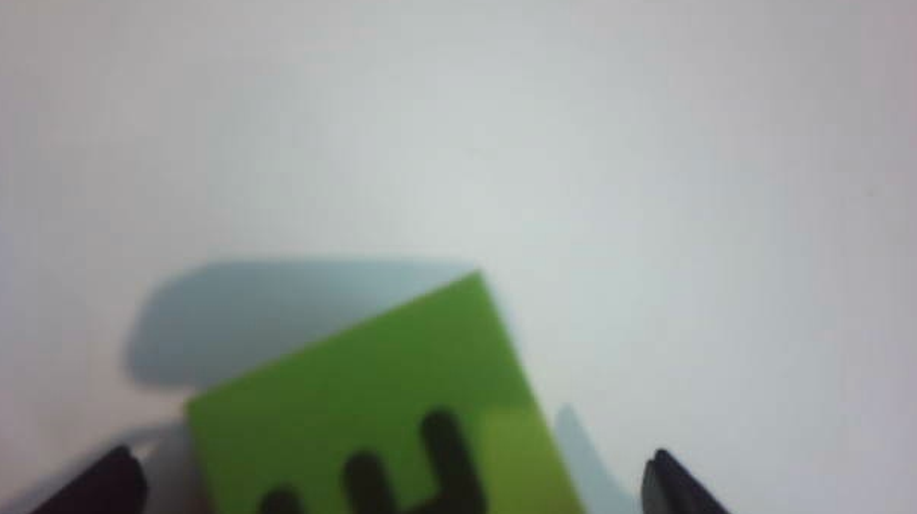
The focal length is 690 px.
How far is the green block from the end of the gripper fingers?
0.009 meters.

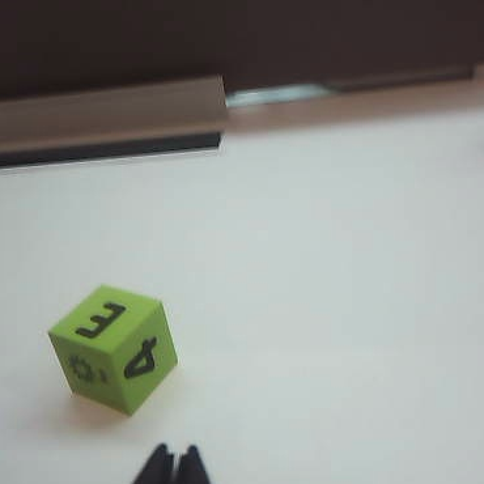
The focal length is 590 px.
How far is the green block from the end of the gripper fingers?
Options: 0.529 meters | 0.249 meters
0.249 meters

